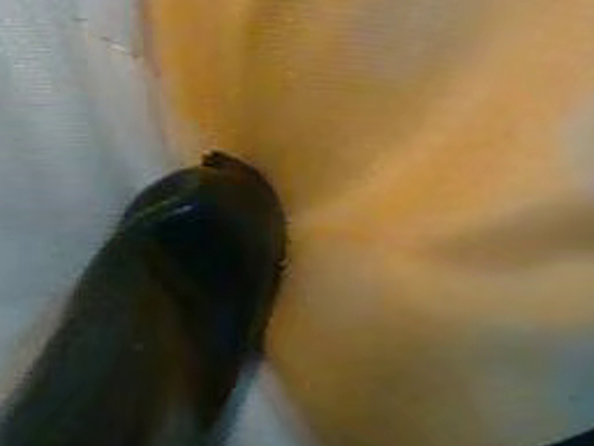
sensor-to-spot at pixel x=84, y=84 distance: 9.4 cm
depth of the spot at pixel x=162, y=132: 9.7 cm
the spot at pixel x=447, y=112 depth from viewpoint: 9.3 cm
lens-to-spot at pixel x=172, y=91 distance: 9.7 cm
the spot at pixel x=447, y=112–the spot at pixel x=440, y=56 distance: 0.6 cm
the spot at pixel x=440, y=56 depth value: 9.2 cm
